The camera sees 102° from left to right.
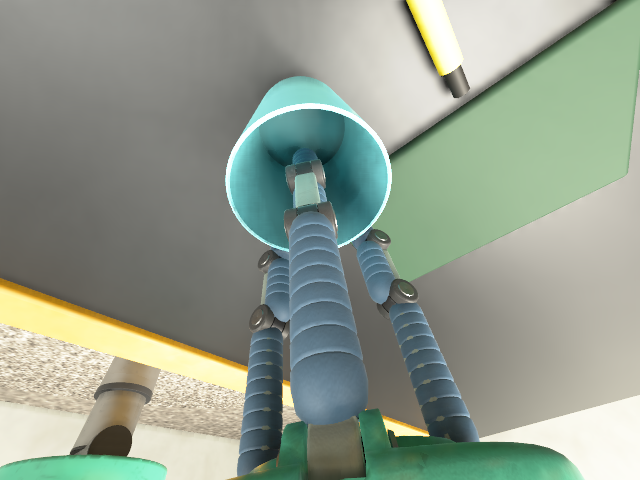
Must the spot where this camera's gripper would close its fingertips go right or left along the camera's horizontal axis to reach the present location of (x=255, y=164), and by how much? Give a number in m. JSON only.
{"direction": "left", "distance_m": 0.033}

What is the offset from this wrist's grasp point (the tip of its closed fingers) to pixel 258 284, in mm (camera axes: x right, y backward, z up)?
(-61, -95, -67)

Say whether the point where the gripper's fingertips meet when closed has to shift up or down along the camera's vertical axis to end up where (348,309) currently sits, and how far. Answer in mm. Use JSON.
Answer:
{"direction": "down", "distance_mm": 37}

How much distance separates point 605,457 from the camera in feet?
8.332

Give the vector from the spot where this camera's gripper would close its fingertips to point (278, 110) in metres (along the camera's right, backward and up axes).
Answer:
(-0.011, 0.091, 0.022)

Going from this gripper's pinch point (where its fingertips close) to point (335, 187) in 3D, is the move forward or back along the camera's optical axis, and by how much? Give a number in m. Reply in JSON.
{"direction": "back", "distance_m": 0.018}

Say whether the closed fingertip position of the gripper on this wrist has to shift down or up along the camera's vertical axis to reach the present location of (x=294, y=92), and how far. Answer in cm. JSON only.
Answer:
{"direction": "up", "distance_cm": 3.9}

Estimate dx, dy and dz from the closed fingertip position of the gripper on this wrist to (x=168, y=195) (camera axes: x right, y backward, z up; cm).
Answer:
(-11.2, -2.2, 1.4)

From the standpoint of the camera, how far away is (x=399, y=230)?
22.7cm

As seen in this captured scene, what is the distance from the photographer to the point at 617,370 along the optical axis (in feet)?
1.792

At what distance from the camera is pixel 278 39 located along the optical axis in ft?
0.470

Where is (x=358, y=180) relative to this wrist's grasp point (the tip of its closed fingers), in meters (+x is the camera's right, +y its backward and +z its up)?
(0.024, 0.036, 0.012)

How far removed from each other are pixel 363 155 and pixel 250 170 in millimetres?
59

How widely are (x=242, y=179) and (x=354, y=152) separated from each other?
0.067 meters

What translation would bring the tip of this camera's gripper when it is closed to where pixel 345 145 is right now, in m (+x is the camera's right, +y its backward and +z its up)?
(0.019, 0.008, 0.041)

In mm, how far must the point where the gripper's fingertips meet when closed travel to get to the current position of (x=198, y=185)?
92

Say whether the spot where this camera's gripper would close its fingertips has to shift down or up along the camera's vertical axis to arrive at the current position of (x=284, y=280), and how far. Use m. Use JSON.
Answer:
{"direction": "down", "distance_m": 0.043}

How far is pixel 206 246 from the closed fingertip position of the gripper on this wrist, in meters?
0.116

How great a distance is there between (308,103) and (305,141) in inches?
3.56

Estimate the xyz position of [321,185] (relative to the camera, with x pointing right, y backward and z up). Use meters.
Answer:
(0.001, -0.127, 0.027)
